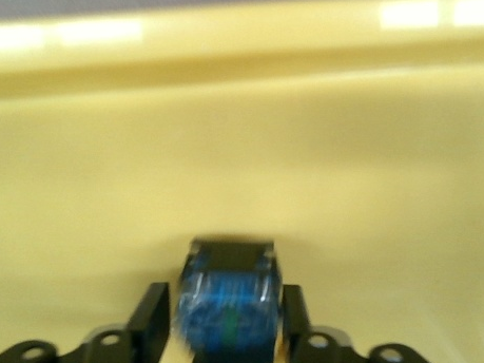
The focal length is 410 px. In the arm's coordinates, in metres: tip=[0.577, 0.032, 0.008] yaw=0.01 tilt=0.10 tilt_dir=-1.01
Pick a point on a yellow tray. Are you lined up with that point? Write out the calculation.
Yellow tray: at (401, 136)
Spot straight below the gripper: (227, 308)
Offset right in the image ~ 0.073 m
Offset up in the image ~ 0.066 m
Image right, in the arm's axes = (cos(yaw), sin(yaw)) = (cos(0.01), sin(0.01)) = (1.000, 0.010)
Image up, in the arm's axes = (-sin(yaw), cos(yaw)) = (-0.010, 1.000)
Move = offset right * image right + offset up * image up = 0.073 * (1.000, 0.010) + 0.066 * (-0.010, 1.000) = (0.072, 0.067) m
Goal = tip + move = (0.577, 0.032) + (0.072, 0.067) = (0.649, 0.099) m
Distance to move = sqrt(0.072**2 + 0.067**2) = 0.098 m
Lined up (within 0.02 m)? 0.098 >= 0.02, so no
